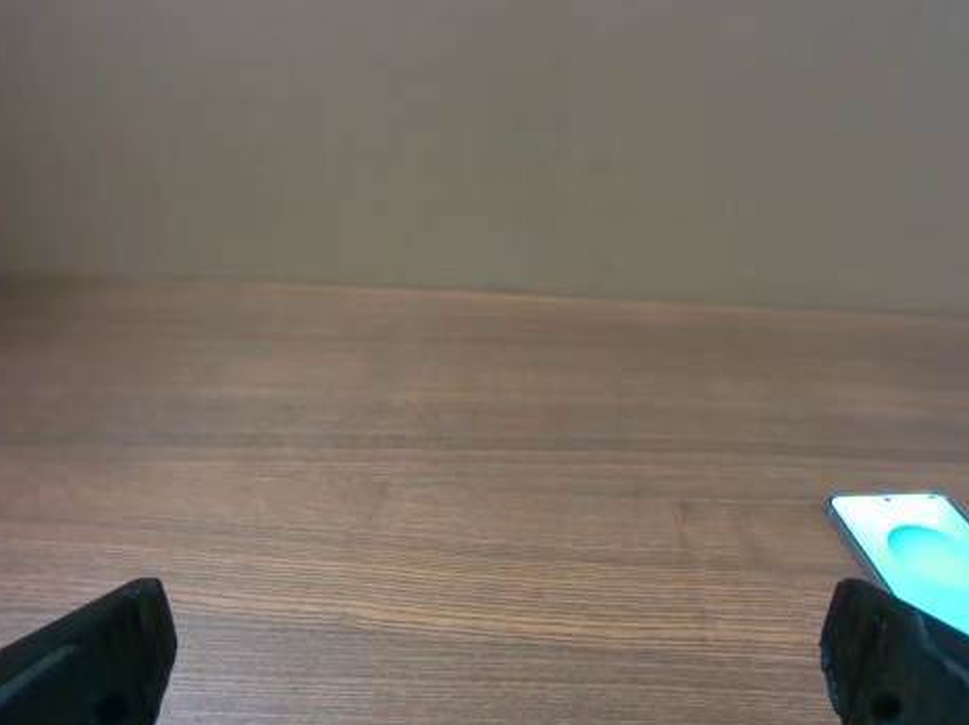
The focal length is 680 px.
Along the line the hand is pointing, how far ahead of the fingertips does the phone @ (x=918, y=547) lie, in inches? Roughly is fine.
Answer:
8 inches.
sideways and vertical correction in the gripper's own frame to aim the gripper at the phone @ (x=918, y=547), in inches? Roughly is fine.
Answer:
Move the gripper 8 inches to the right and 6 inches down.
